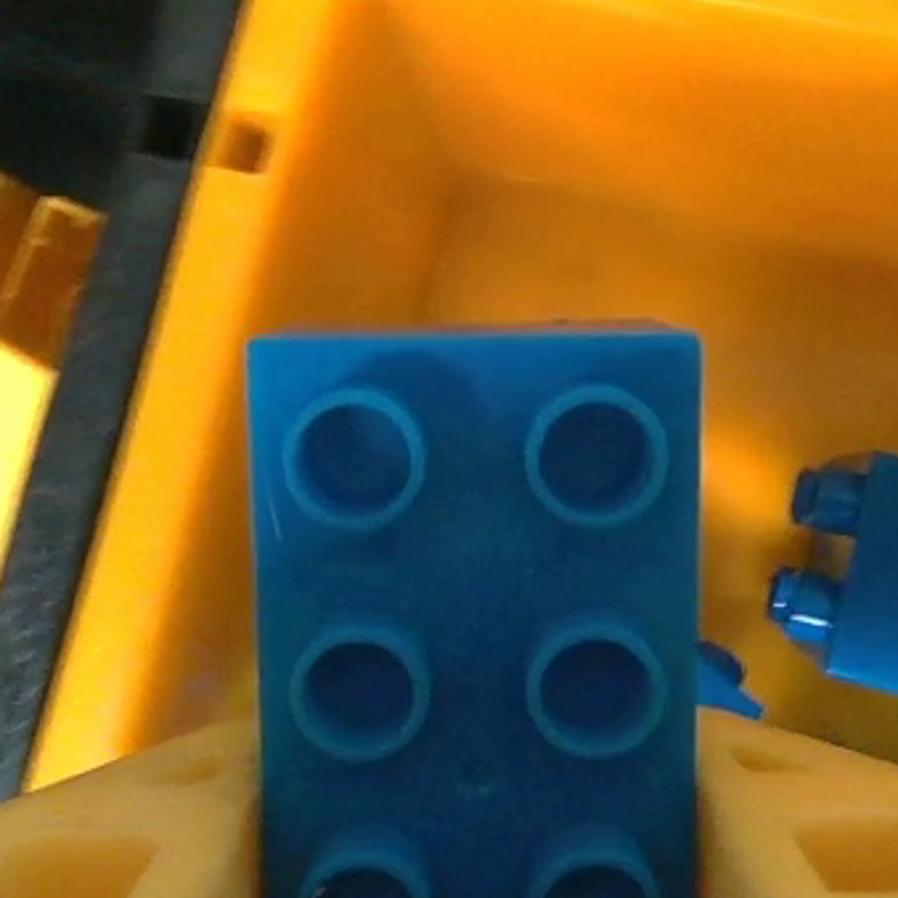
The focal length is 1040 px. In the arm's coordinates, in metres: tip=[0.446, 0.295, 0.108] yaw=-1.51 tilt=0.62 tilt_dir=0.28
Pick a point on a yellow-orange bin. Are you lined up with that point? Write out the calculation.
Yellow-orange bin: at (748, 101)
Where the gripper would land if lowered vertically: (476, 758)
Error right in the image ≈ 0.031 m
Error up in the image ≈ 0.071 m
Image right, in the arm's axes = (cos(yaw), sin(yaw)) = (cos(-1.51), sin(-1.51)) = (0.061, -0.998)
Image up, in the arm's axes = (-sin(yaw), cos(yaw)) = (0.998, 0.061)
Move = error right × image right + error up × image up = 0.031 × (0.061, -0.998) + 0.071 × (0.998, 0.061) = (0.073, -0.027) m
New position = tip + move = (0.446, 0.295) + (0.073, -0.027) = (0.519, 0.268) m
Distance to move = √(0.073² + (-0.027)²) = 0.078 m
Lined up (within 0.02 m)? 0.078 ≥ 0.02, so no
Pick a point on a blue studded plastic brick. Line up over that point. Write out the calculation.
Blue studded plastic brick: at (478, 631)
Where the gripper would land if lowered vertically: (476, 758)
Error right in the image ≈ 0.004 m
Error up in the image ≈ 0.014 m
Image right, in the arm's axes = (cos(yaw), sin(yaw)) = (cos(-1.51), sin(-1.51)) = (0.061, -0.998)
Image up, in the arm's axes = (-sin(yaw), cos(yaw)) = (0.998, 0.061)
Move = error right × image right + error up × image up = 0.004 × (0.061, -0.998) + 0.014 × (0.998, 0.061) = (0.014, -0.003) m
New position = tip + move = (0.446, 0.295) + (0.014, -0.003) = (0.460, 0.292) m
Distance to move = √(0.014² + (-0.003)²) = 0.014 m
Lined up already (within 0.02 m)? 0.014 < 0.02, so yes
